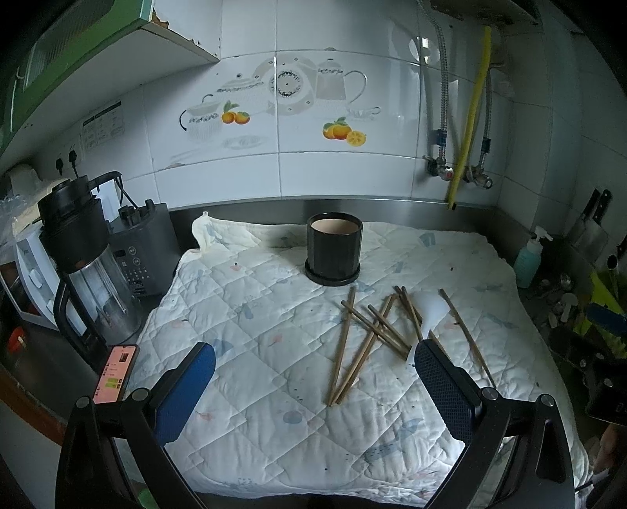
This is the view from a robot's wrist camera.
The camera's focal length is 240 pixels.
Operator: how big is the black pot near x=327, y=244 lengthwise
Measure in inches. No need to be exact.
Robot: 6 inches
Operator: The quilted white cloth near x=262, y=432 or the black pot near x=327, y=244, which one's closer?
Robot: The quilted white cloth
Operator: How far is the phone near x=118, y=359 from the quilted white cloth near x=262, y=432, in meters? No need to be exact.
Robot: 0.28 meters
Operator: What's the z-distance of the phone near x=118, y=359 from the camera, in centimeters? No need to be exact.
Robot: 29 centimeters
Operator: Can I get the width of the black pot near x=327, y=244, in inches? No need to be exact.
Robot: 4 inches
